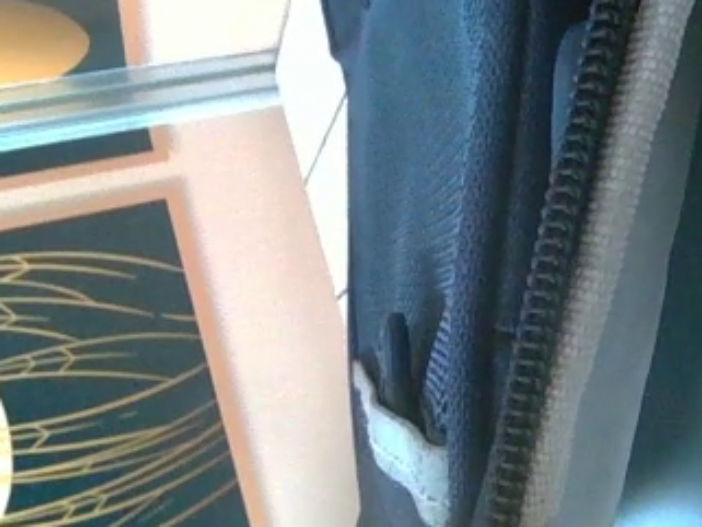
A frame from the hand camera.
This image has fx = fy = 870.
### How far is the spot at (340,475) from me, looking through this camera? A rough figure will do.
76 centimetres

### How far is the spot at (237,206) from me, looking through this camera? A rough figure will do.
80 centimetres

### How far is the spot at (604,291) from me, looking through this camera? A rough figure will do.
8 centimetres

